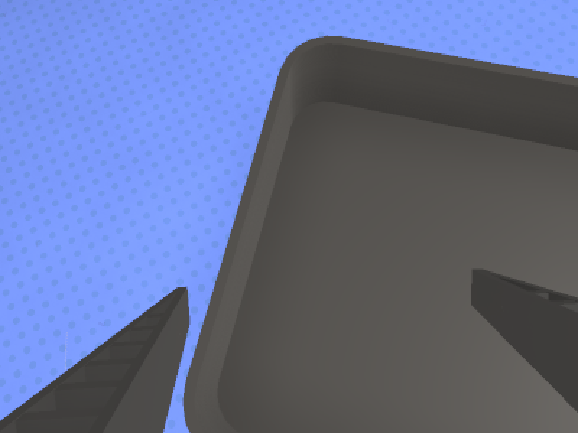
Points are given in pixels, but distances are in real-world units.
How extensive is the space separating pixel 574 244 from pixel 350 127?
138 millimetres

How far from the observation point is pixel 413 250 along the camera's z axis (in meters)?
0.273

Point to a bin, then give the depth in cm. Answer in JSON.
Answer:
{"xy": [380, 290], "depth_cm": 26.7}

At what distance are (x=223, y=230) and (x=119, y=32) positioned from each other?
0.537 feet

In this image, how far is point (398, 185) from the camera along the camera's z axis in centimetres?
28.5

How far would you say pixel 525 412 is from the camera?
0.248 meters

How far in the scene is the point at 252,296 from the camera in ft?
0.876

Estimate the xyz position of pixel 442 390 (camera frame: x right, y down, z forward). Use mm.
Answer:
(77, 88, 251)

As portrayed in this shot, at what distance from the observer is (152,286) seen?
0.273 metres

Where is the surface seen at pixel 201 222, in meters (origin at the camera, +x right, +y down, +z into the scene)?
(-0.052, 0.004, 0.283)

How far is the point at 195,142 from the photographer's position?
0.299m

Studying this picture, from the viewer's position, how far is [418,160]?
28.9 centimetres

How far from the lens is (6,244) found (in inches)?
11.09
